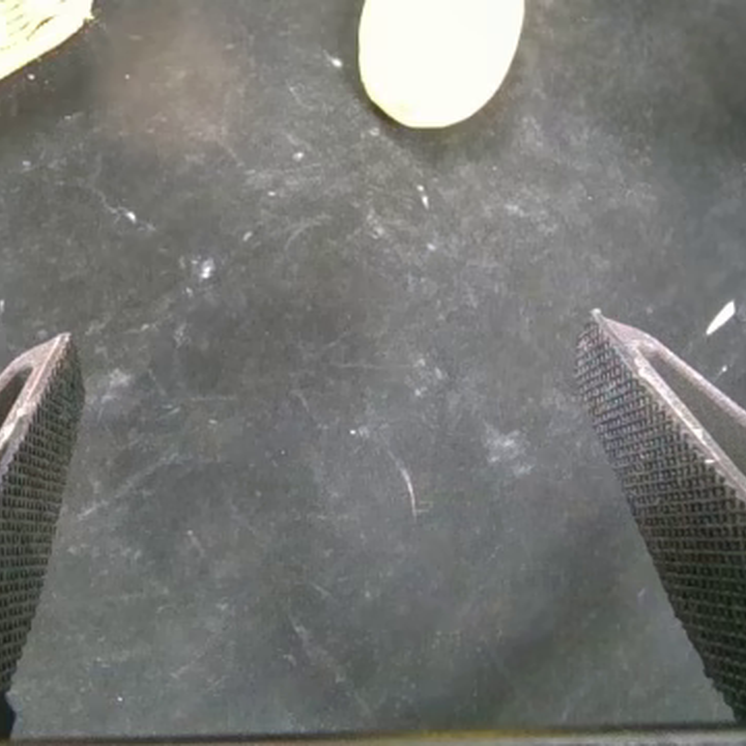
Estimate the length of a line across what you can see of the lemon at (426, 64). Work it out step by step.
True span: about 6.5 cm
Endpoints: (359, 64), (510, 64)
Apparent span = 510 - 359 = 151 px
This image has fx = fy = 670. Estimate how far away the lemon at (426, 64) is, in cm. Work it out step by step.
Distance from the camera = focal length * true span / apparent span = 670 * 6.5 / 151 = 28.8 cm
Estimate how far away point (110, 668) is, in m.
0.22
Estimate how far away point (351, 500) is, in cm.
25.1
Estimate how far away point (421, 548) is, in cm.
25.0
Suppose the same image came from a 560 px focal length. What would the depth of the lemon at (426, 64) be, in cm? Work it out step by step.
Distance from the camera = focal length * true span / apparent span = 560 * 6.5 / 151 = 24.1 cm
